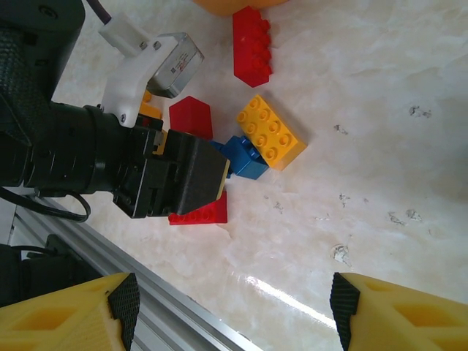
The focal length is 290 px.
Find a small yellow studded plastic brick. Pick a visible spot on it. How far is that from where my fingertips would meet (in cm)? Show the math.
Where the fingertips would meet: pixel (236, 287), depth ≈ 9.3 cm
Small yellow studded plastic brick: pixel (268, 133), depth ≈ 24.4 cm
Ahead = object depth − fingertip depth = 24.4 − 9.3 = 15.1 cm
Right of the fingertips ≈ 2.9 cm
Down from the fingertips ≈ -7.3 cm
Distance = √(ahead² + right² + down²) = √(15.1² + 2.9² + (-7.3)²) = 17.0 cm
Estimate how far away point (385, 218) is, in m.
0.201
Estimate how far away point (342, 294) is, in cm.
8.5
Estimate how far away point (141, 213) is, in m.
0.191
